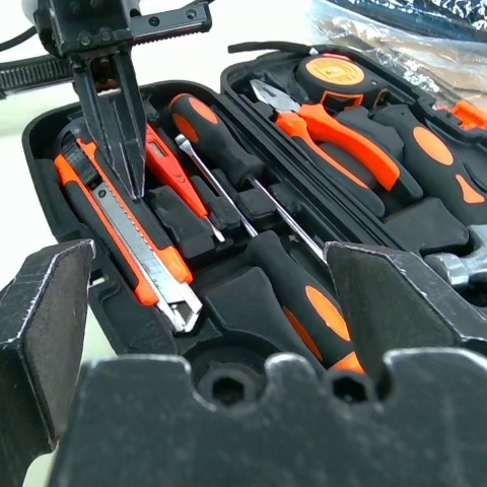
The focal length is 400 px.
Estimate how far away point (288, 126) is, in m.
0.27
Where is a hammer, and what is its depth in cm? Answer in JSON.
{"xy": [473, 264], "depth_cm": 22.0}
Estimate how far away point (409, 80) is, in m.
0.34
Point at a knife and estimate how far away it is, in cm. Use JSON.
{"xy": [138, 244], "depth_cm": 20.8}
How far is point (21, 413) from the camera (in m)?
0.06
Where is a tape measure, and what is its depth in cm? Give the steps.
Location: (336, 73)
Edge pixels: (301, 63), (375, 106)
Apparent size = √((375 - 301)² + (106 - 63)²) = 86 px
Physical size ≈ 6.7 cm
Depth = focal length × physical size / apparent size = 400 × 6.7 / 86 = 31.2 cm
